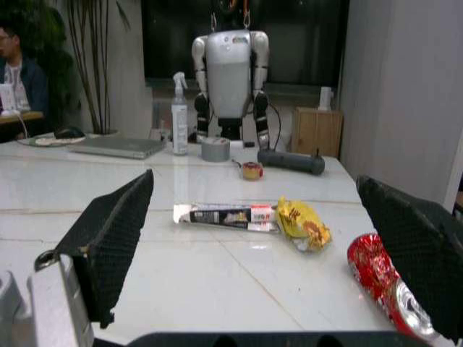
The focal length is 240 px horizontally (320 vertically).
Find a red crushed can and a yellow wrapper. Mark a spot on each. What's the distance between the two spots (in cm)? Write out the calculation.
Red crushed can: at (369, 259), depth ~ 33.1 cm
Yellow wrapper: at (301, 223), depth ~ 42.7 cm
Offset across the image ~ 7.2 cm
Depth offset = 42.7 - 33.1 = 9.6 cm
Straight-line distance = sqrt(offset across the image**2 + depth offset**2) = sqrt(7.2**2 + 9.6**2) = 12.0 cm
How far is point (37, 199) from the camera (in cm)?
52.8
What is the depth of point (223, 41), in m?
1.000
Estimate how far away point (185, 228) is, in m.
0.449
